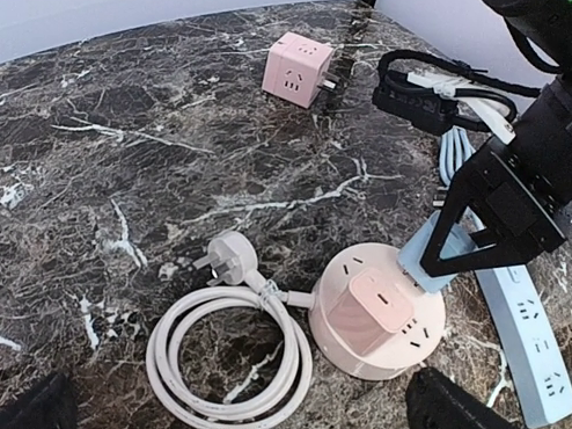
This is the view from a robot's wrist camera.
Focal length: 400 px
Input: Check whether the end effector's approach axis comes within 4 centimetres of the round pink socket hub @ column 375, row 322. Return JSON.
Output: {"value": false}
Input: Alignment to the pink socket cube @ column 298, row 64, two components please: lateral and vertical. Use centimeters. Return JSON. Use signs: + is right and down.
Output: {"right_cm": 6.0, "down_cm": -4.2}
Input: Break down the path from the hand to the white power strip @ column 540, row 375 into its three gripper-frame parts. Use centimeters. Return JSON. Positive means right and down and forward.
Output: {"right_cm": 23.3, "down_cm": 13.7, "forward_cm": 8.5}
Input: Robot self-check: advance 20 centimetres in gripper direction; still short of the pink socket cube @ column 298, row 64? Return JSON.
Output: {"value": true}
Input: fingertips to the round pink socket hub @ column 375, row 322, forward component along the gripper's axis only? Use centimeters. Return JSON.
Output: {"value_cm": 9.5}
